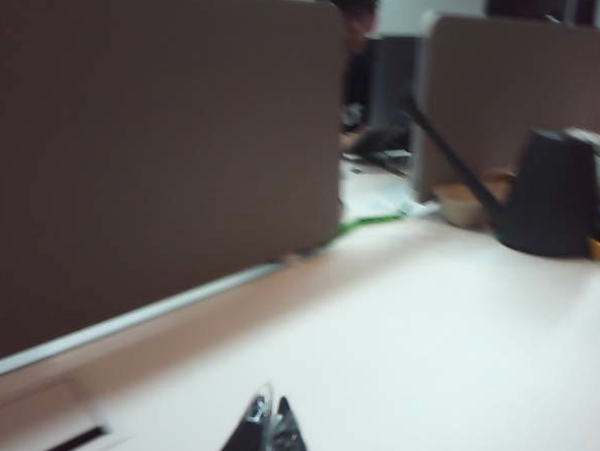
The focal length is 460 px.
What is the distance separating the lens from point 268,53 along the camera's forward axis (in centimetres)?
52.1

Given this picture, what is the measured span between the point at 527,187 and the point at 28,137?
25.17 inches

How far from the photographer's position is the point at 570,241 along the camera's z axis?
674 millimetres

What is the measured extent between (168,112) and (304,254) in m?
0.311

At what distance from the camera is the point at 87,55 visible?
400mm

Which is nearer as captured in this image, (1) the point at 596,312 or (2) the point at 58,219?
(2) the point at 58,219

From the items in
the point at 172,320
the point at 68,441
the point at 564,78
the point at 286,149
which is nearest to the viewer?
the point at 68,441

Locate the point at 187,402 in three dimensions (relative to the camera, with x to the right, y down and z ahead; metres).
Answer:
(-0.098, 0.155, 0.406)

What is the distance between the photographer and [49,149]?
40.0cm

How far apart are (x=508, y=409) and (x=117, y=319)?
41.3 centimetres

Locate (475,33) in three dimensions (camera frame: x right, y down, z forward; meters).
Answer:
(0.300, -0.328, 0.786)

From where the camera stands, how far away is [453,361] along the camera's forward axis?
0.458m

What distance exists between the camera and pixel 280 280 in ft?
2.022

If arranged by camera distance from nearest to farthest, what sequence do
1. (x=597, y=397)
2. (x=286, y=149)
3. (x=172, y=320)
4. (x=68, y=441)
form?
(x=68, y=441)
(x=597, y=397)
(x=172, y=320)
(x=286, y=149)

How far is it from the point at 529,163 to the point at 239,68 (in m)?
0.453

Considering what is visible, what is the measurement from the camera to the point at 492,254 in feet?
2.288

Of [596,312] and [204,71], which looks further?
[596,312]

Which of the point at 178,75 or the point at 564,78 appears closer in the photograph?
the point at 178,75

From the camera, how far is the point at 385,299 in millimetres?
572

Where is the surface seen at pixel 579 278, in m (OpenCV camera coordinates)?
(0.381, 0.073, 0.620)

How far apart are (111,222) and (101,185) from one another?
39mm

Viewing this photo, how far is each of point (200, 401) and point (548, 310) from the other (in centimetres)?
41.3

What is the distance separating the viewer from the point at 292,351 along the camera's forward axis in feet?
1.548
